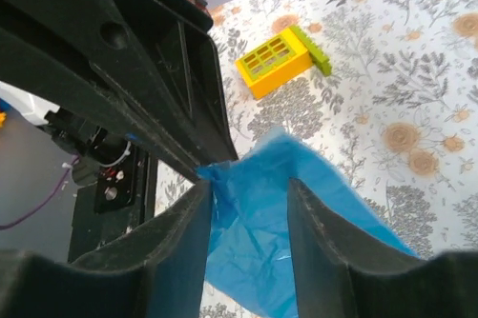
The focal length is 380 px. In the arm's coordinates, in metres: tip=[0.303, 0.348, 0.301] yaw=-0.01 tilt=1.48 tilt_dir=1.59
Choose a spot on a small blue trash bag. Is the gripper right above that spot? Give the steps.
Small blue trash bag: pixel (249, 267)
Spot straight below the gripper: (354, 309)
Gap right in the picture ~ -0.020 m
Gap up in the picture ~ -0.016 m, after correcting for the viewing angle (in raw pixels, the point is above the landing spot)
Picture right, in the arm's axes = (cos(yaw), sin(yaw)) = (cos(-0.01), sin(-0.01)) = (1.000, -0.010)
Picture up, in the arm's axes = (-sin(yaw), cos(yaw)) = (0.010, 1.000)
Move = gap right * picture right + gap up * picture up = -0.020 * (1.000, -0.010) + (-0.016) * (0.010, 1.000) = (-0.020, -0.016) m
New position = tip + move = (0.303, 0.348) + (-0.020, -0.016) = (0.283, 0.332) m
Length of the move = sqrt((-0.020)**2 + (-0.016)**2) = 0.026 m
Lined up (within 0.02 m)? 0.026 >= 0.02, so no
